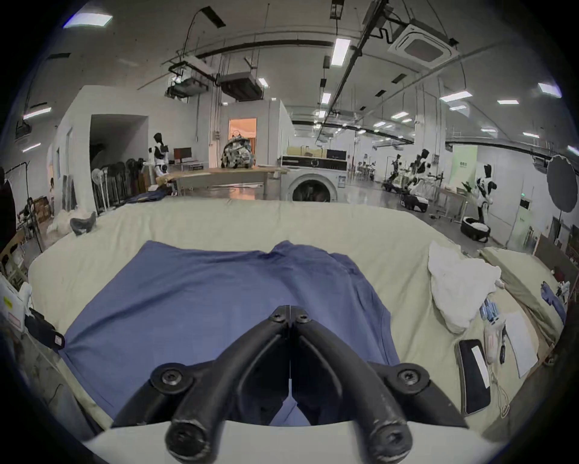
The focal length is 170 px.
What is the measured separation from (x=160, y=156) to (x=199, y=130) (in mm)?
2937

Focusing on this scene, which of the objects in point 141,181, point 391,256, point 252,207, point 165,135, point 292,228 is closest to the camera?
point 391,256

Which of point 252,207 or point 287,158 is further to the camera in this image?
point 287,158

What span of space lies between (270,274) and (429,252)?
0.556 m

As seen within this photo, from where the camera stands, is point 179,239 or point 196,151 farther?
point 196,151

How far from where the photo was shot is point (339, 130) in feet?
21.928

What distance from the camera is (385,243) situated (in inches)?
21.25

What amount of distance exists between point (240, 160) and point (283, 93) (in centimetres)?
772.9

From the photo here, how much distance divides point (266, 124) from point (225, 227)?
6307 mm

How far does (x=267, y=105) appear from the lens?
16.958 ft

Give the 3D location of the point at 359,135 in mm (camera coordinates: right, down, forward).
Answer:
(3096, -4254, 6427)

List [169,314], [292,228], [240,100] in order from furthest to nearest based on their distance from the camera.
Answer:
[240,100], [292,228], [169,314]

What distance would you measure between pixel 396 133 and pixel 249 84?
6.642m

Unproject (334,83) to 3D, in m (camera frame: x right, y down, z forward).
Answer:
(2.086, -6.885, 5.823)

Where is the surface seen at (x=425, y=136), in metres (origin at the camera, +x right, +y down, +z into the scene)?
(4.928, -3.423, 4.244)

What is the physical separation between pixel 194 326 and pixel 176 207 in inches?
30.67

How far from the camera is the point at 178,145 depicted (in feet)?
14.676

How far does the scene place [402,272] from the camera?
39.1 centimetres

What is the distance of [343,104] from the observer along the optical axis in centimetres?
636.5

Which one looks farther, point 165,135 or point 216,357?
point 165,135

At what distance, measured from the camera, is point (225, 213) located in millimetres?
753

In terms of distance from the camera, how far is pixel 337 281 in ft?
1.133

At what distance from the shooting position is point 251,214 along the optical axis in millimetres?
745
